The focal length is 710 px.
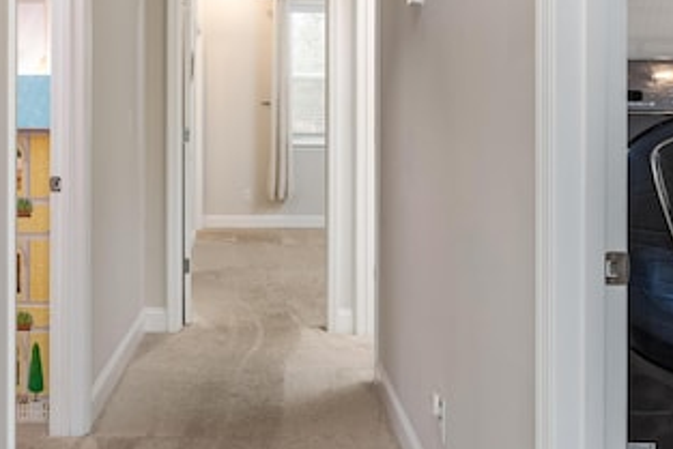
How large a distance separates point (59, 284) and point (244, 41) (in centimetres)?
537

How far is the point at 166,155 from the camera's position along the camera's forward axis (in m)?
3.91

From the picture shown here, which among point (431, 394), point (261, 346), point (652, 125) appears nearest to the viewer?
point (652, 125)

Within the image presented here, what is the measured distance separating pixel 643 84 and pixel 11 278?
1.66 m

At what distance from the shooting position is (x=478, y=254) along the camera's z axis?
183 centimetres

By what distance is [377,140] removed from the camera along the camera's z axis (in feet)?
11.2

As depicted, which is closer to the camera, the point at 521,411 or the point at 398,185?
the point at 521,411

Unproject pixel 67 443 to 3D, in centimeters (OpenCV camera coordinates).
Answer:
(-99, 80, 263)

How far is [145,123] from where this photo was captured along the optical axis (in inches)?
149

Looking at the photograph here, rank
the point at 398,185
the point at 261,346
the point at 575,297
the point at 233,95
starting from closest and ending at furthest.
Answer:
1. the point at 575,297
2. the point at 398,185
3. the point at 261,346
4. the point at 233,95

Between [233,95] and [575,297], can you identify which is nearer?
[575,297]

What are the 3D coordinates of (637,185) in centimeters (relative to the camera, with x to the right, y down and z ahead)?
(66, -9, 168)

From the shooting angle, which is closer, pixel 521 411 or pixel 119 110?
pixel 521 411

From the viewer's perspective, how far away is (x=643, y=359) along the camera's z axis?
1.75 meters

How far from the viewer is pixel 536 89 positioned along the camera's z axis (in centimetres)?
139

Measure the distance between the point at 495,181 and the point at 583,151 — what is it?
1.20 feet

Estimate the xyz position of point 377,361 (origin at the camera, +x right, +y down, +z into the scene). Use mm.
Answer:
(171, 613, 3398)

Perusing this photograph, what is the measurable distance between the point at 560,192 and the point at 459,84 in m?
0.68

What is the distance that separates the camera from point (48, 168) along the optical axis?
262cm

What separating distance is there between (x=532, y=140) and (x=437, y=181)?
2.57 ft

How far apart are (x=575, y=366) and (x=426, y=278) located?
1.04 meters

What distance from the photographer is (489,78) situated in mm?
1690

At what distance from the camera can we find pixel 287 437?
110 inches
